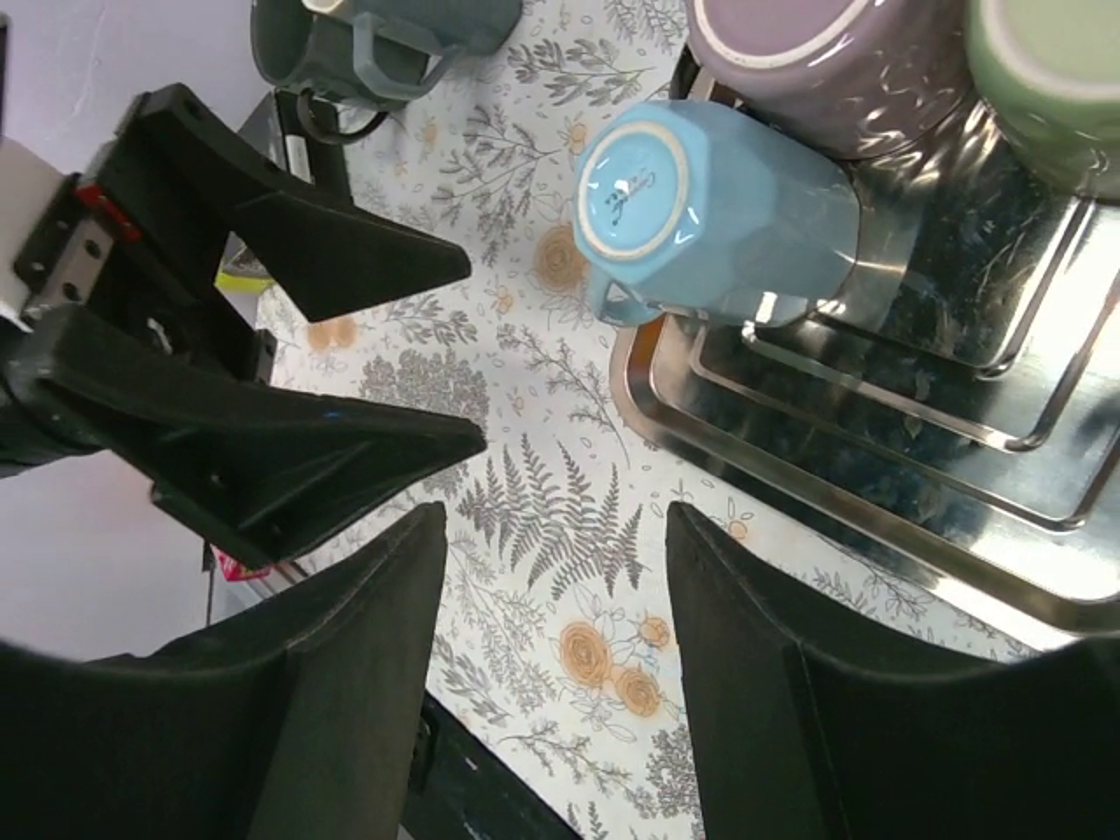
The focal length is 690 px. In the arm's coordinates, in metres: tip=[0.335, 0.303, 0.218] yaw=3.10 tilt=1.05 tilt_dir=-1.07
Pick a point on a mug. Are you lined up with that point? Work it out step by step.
Mug: pixel (713, 219)
Spot straight below the gripper: (869, 457)
Gap right in the picture ≈ -0.016 m
Gap up in the picture ≈ 0.084 m
Picture right, in the arm's axes = (cos(yaw), sin(yaw)) = (cos(3.10), sin(3.10)) = (-0.999, 0.042)
Picture up, in the arm's axes = (-sin(yaw), cos(yaw)) = (-0.042, -0.999)
Move = gap right × picture right + gap up × picture up = -0.016 × (-0.999, 0.042) + 0.084 × (-0.042, -0.999) = (0.012, -0.085) m
New position = tip + move = (0.335, 0.303) + (0.012, -0.085) = (0.347, 0.218) m
Length of the move = √(0.012² + (-0.085)²) = 0.086 m
Lined up (within 0.02 m)? 0.086 ≥ 0.02, so no
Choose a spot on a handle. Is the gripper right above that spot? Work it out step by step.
Handle: pixel (387, 88)
Spot straight below the gripper: (869, 457)
Gap right in the picture ≈ -0.222 m
Gap up in the picture ≈ 0.195 m
Picture right, in the arm's axes = (cos(yaw), sin(yaw)) = (cos(3.10), sin(3.10)) = (-0.999, 0.042)
Picture up, in the arm's axes = (-sin(yaw), cos(yaw)) = (-0.042, -0.999)
Move = gap right × picture right + gap up × picture up = -0.222 × (-0.999, 0.042) + 0.195 × (-0.042, -0.999) = (0.214, -0.204) m
New position = tip + move = (0.335, 0.303) + (0.214, -0.204) = (0.549, 0.099) m
Length of the move = √(0.214² + (-0.204)²) = 0.296 m
Lined up (within 0.02 m)? 0.296 ≥ 0.02, so no
